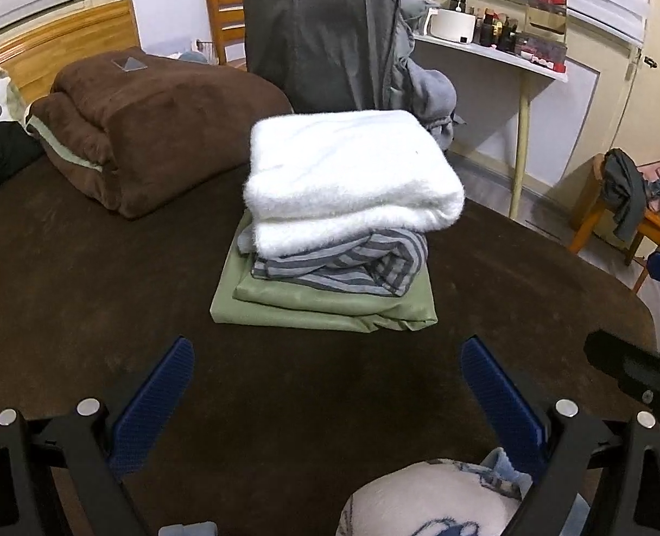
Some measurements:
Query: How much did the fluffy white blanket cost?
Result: I can't tell from the photo.
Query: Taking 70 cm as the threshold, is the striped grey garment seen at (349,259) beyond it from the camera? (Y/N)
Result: N
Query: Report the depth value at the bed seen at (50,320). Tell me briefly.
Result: Close to 40.8 cm.
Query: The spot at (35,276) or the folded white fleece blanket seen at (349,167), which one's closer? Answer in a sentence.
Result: The folded white fleece blanket seen at (349,167) is nearer the lens.
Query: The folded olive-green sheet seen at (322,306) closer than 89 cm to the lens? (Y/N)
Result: Y
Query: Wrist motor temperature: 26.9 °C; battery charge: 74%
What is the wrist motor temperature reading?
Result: 26.9 °C
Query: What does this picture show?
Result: A neat stack of folded fabrics sits on a dark brown bed in a bedroom, with a gripper's blue-padded fingers at the edges of the view.
